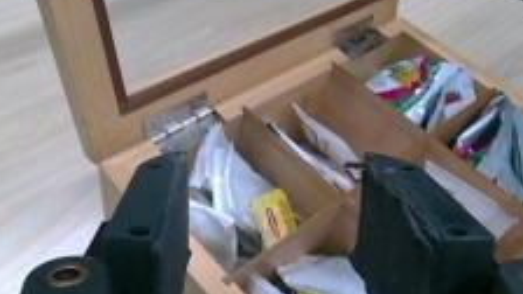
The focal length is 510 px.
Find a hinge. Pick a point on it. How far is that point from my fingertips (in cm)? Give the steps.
Where the fingertips would meet: pixel (276, 203), depth ≈ 11.4 cm
Hinge: pixel (176, 129), depth ≈ 24.7 cm
Forward = object depth - fingertip depth = 24.7 - 11.4 = 13.3 cm
Right of the fingertips ≈ -3.7 cm
Down from the fingertips ≈ -2.7 cm
Straight-line distance = √(forward² + right² + down²) = √(13.3² + (-3.7)² + (-2.7)²) = 14.1 cm
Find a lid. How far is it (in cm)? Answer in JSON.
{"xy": [183, 12], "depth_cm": 24.5}
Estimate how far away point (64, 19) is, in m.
0.19
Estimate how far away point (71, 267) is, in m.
0.07
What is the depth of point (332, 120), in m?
0.30
